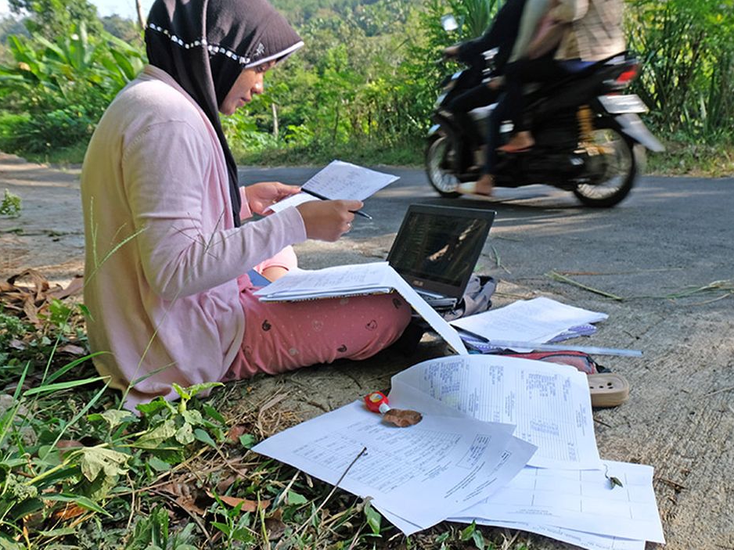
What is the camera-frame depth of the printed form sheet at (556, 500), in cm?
110.7
